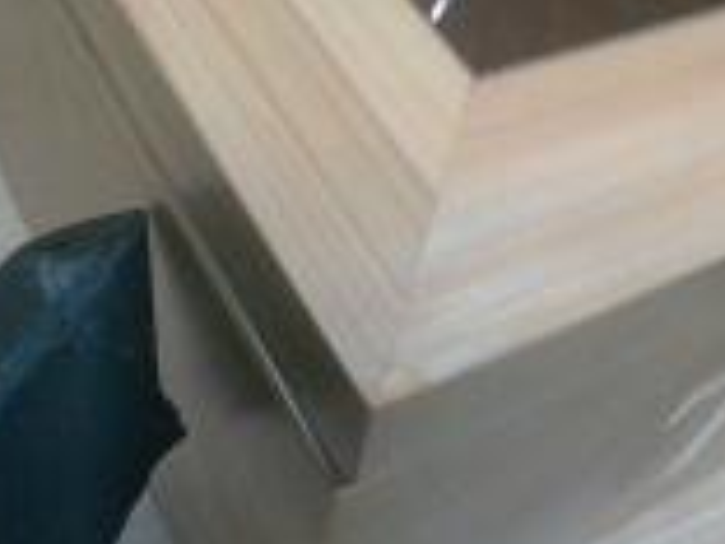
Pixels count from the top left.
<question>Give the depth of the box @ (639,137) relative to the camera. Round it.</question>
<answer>About 9 centimetres.</answer>
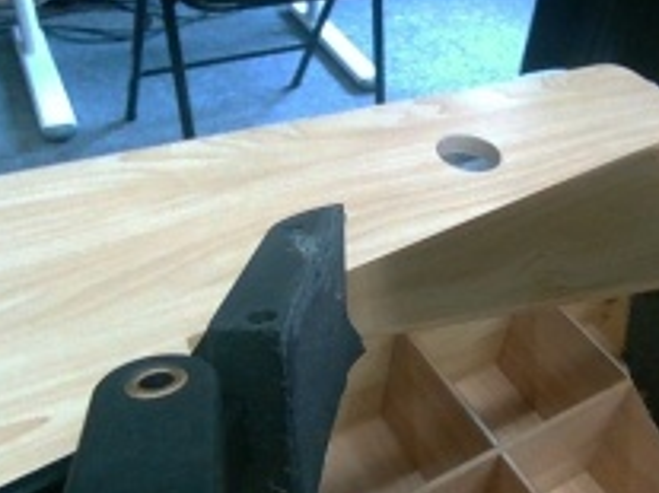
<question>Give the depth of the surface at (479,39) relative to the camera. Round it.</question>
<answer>About 202 centimetres.</answer>
